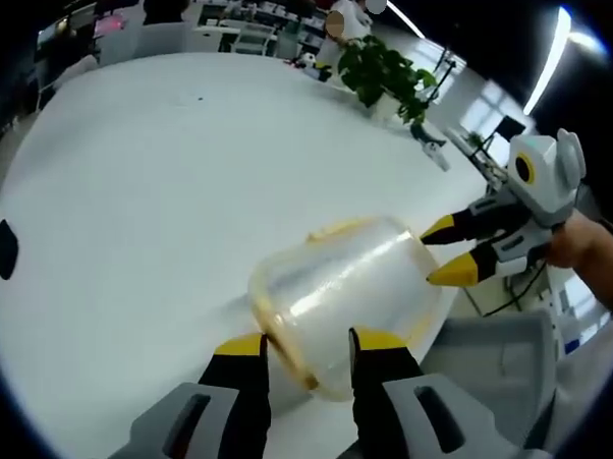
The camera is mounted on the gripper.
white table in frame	Yes
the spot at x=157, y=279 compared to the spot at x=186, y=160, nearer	The spot at x=157, y=279
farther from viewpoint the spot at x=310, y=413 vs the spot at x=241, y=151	The spot at x=241, y=151
